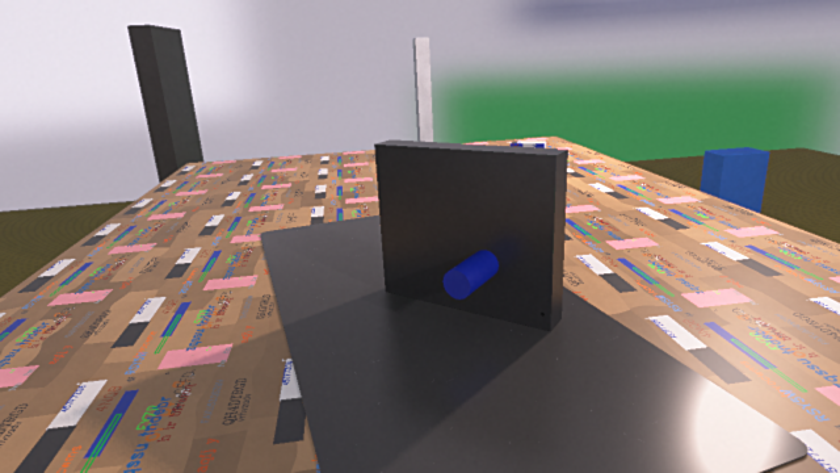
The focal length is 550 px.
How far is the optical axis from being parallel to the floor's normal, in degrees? 71°
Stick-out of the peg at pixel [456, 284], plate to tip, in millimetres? 55mm
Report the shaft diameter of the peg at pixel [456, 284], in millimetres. 27mm
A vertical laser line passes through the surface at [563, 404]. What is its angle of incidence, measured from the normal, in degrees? 0°
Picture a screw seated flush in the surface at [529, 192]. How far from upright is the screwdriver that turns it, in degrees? 90°
